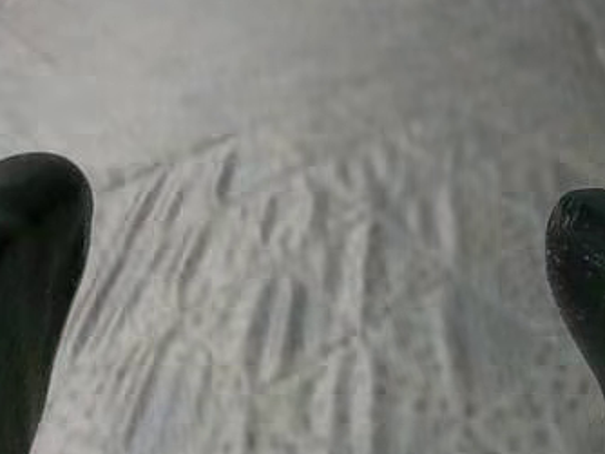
- Let me know the depth of the surface at column 216, row 275. Measure in centimeters.
= 61.4
- Let me know the depth of the surface at column 466, row 364. Measure in centimeters.
= 52.8
- Along the viewing direction, how far away is the surface at column 430, row 161 in centimeters?
= 71.3
- Is the gap between the camera and the surface at column 576, row 451 smaller than 21 centimetres?
= No
- Find the distance between the surface at column 307, row 78 and the camera. Measure in centimeters.
= 85.4
- Determine whether the surface at column 165, row 234 is positioned farther from the camera than the surface at column 442, row 366.
= Yes
- Quick check: how far is the surface at column 216, row 275 from the surface at column 466, row 364 in centimeters?
= 21.2
